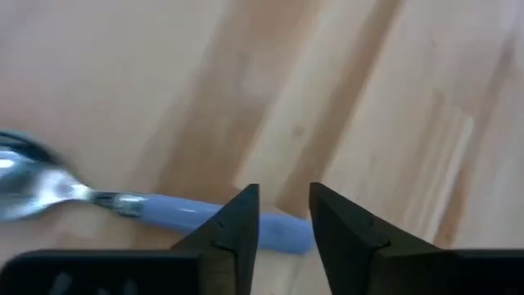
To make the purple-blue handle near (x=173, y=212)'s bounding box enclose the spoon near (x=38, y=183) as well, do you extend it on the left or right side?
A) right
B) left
B)
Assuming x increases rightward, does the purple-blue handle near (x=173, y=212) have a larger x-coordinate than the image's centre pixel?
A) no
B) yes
A)
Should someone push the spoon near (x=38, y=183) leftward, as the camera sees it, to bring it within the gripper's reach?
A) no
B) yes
A)
